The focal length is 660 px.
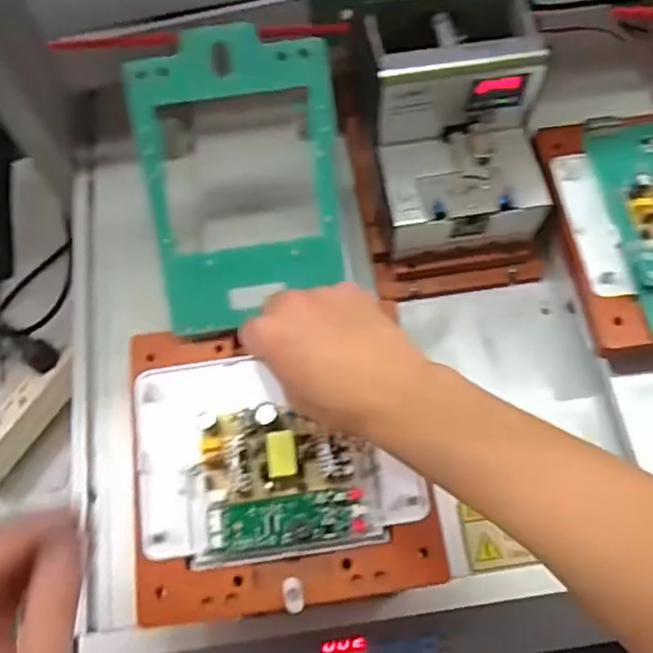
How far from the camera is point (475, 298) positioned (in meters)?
0.563

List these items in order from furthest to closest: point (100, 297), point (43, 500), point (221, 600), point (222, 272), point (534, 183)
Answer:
1. point (43, 500)
2. point (100, 297)
3. point (534, 183)
4. point (222, 272)
5. point (221, 600)

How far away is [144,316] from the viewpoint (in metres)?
0.580

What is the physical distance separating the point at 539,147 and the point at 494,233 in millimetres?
93

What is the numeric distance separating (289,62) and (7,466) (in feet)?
1.477

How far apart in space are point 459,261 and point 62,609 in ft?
1.288

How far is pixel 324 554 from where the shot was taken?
0.424m

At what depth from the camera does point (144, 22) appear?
681 mm

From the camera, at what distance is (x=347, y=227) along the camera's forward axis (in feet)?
1.838

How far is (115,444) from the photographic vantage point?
0.521 meters

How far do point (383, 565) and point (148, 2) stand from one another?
0.586 m

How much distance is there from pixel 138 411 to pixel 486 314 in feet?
0.953

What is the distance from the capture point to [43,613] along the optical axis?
0.929 feet

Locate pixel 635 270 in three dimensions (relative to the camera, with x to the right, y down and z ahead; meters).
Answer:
(0.228, -0.041, 0.489)

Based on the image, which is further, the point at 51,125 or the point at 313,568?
the point at 51,125

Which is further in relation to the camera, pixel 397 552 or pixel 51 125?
pixel 51 125

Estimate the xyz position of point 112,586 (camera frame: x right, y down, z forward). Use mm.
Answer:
(-154, 187, 478)

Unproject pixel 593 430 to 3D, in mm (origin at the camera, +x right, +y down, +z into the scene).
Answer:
(202, 79, 501)

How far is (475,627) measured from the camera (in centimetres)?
48.3

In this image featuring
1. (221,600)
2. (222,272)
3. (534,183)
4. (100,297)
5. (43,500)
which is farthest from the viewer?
(43,500)

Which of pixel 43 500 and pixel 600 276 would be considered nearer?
pixel 600 276

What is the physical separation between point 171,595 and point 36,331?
0.347m

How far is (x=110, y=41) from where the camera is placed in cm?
65.4
